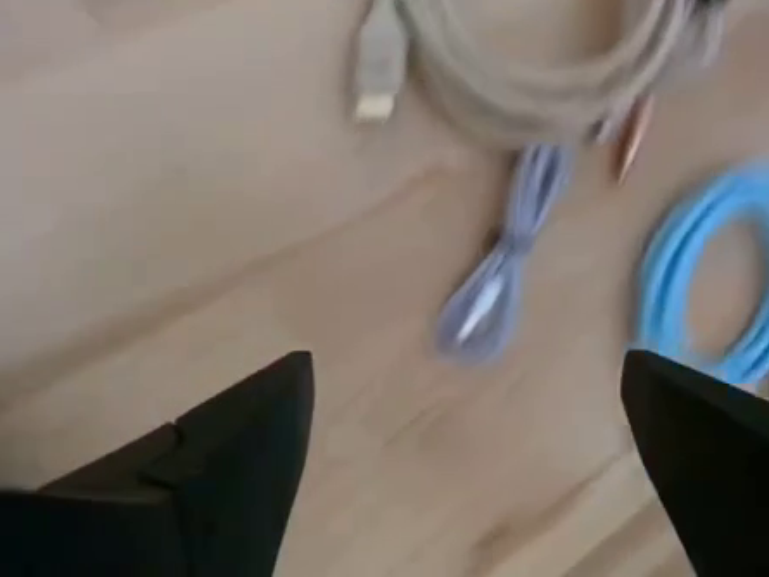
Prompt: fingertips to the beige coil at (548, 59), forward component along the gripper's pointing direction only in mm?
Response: 169

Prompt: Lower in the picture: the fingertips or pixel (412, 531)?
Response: pixel (412, 531)

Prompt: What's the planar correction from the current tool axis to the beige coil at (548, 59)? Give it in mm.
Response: right: 49; up: 60

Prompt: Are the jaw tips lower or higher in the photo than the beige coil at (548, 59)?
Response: lower

